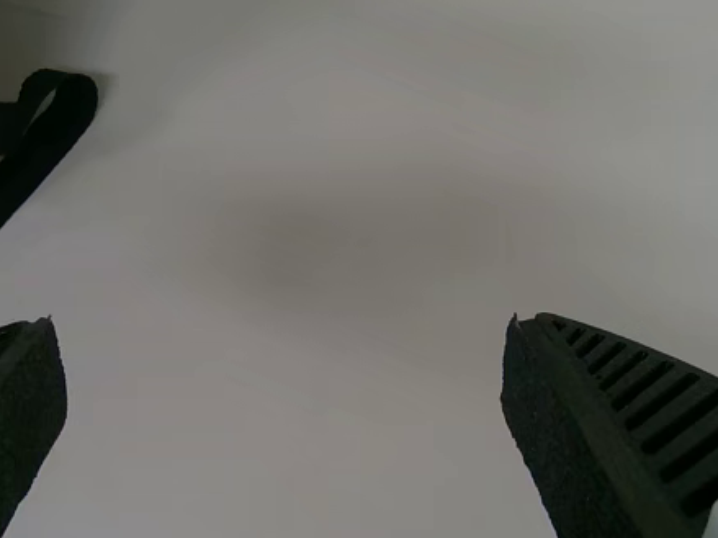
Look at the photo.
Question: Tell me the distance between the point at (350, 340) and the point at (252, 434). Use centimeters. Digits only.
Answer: 5.3

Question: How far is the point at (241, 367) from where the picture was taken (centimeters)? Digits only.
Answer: 25.5

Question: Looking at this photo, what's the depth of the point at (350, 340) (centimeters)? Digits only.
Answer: 25.4

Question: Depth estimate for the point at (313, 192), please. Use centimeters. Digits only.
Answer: 27.5

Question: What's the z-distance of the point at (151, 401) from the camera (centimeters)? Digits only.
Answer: 25.4

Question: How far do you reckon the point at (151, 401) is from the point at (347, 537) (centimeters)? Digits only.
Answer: 9.4

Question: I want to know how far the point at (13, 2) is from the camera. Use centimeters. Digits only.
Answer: 32.7

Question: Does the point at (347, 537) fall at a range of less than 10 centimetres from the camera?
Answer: No.

